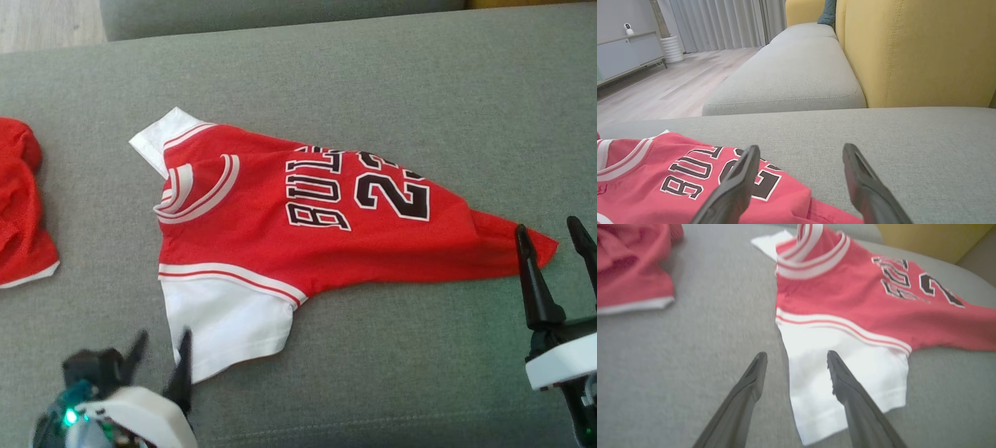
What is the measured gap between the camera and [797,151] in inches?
12.94

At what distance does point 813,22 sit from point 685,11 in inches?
97.67

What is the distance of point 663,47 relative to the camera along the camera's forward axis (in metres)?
3.046

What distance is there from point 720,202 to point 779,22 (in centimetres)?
394.6

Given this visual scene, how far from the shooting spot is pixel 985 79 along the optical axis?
509 millimetres

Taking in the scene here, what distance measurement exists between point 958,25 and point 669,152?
625 mm

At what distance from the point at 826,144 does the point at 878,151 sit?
0.271 feet

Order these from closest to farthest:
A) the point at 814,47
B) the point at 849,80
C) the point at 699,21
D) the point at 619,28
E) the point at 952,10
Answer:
the point at 952,10
the point at 849,80
the point at 814,47
the point at 619,28
the point at 699,21

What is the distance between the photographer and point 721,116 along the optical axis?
52.0 centimetres

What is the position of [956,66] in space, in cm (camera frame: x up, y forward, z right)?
(11.0, 49.9, 38.8)

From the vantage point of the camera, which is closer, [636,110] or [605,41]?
[636,110]

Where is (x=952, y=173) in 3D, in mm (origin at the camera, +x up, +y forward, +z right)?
(-80, 257, 206)

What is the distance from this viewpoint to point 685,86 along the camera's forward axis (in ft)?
7.012

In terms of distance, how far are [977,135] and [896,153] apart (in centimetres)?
15.5

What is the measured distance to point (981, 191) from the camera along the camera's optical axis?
0.228m

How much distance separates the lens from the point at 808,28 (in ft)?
7.042

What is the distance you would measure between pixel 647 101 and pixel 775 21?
8.337ft

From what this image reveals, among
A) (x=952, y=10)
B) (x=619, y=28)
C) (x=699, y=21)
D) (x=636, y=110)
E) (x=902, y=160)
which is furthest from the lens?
(x=699, y=21)

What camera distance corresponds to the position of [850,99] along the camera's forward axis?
0.652 metres

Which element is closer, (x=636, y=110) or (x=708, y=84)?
(x=636, y=110)

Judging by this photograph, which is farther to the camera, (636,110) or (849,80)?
(636,110)

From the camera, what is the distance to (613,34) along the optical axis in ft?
8.614

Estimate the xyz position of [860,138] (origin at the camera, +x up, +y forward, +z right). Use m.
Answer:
(-0.045, 0.342, 0.108)
